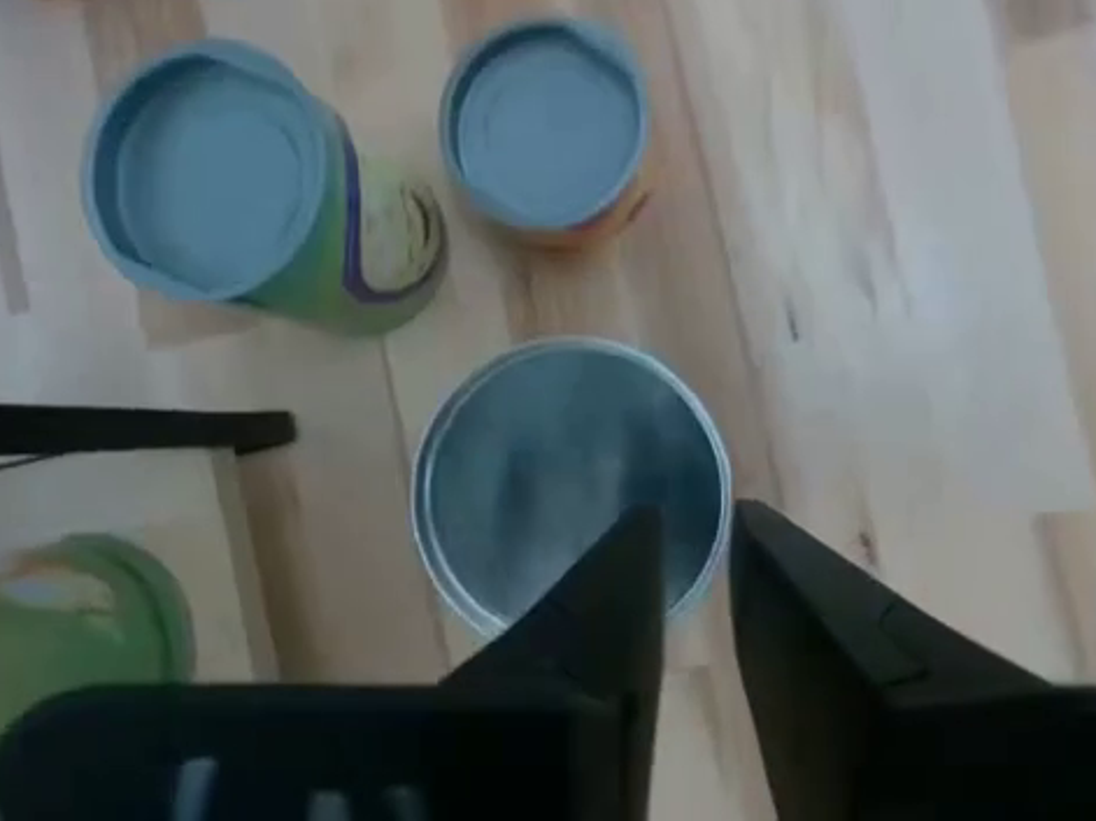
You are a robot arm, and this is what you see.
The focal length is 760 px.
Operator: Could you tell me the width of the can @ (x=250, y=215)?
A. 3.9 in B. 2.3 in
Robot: B
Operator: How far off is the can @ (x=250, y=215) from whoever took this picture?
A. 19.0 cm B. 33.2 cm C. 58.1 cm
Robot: A
